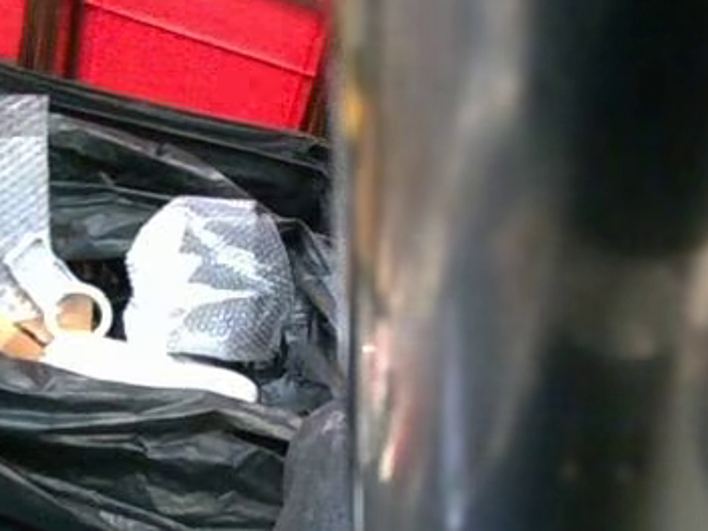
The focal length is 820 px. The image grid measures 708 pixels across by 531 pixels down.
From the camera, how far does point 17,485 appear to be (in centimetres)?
57.6

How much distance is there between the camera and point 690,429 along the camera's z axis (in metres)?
0.068

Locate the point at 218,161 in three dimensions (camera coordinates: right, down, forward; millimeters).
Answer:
(-144, -109, 873)

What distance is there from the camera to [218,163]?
2.862ft

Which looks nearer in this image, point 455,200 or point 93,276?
point 455,200

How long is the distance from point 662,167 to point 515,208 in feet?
0.036

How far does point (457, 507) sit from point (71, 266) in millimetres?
788

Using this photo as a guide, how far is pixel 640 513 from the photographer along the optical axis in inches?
2.72

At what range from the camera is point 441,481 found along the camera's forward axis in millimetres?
71

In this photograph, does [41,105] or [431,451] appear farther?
[41,105]

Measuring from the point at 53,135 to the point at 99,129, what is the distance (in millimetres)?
45

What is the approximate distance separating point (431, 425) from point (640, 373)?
1.8cm

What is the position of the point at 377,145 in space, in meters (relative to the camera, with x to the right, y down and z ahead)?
(0.002, -0.010, 0.070)

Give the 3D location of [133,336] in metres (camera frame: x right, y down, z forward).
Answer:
(-0.197, 0.064, 0.724)

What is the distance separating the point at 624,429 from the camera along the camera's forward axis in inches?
2.65

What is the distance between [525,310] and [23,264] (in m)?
0.776

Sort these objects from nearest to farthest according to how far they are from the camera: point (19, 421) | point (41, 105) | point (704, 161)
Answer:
point (704, 161) < point (19, 421) < point (41, 105)

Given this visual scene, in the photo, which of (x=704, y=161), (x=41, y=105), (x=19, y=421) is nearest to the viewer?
(x=704, y=161)

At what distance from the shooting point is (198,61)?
3.632 feet

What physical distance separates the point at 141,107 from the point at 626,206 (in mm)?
847

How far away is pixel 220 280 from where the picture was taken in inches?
30.21

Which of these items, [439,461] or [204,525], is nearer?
[439,461]

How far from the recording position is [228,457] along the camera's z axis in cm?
63.6
